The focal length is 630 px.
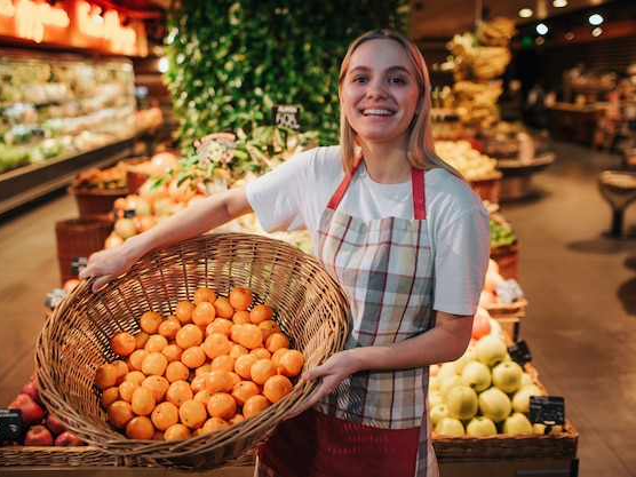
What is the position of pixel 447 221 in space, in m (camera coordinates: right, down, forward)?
(0.30, -0.04, 1.45)

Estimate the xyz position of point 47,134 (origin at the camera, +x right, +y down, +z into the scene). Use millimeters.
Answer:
(-4282, -1648, 9961)

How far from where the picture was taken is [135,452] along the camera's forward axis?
132cm

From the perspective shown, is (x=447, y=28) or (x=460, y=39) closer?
(x=460, y=39)

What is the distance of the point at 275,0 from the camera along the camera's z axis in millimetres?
3755

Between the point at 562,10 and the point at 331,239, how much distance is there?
1421 cm

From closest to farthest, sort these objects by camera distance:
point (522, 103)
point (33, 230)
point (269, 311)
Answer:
point (269, 311), point (33, 230), point (522, 103)

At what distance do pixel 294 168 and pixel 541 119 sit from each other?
1795cm

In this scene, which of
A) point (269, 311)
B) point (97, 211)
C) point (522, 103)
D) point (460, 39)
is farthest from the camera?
point (522, 103)

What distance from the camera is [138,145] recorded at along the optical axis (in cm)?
1327

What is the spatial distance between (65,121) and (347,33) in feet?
27.4

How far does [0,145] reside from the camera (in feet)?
27.3

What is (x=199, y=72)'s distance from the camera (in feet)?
13.1

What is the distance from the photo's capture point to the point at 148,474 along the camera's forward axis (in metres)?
2.31

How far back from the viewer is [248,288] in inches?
79.6

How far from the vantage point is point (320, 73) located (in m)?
3.81

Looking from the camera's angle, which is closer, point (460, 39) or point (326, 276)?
point (326, 276)

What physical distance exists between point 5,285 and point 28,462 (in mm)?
3830

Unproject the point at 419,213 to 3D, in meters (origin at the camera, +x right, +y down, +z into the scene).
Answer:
(0.24, -0.06, 1.48)

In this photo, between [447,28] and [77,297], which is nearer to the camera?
[77,297]

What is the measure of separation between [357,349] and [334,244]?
0.27 m

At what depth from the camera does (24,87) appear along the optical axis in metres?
9.34

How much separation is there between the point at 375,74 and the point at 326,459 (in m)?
0.98
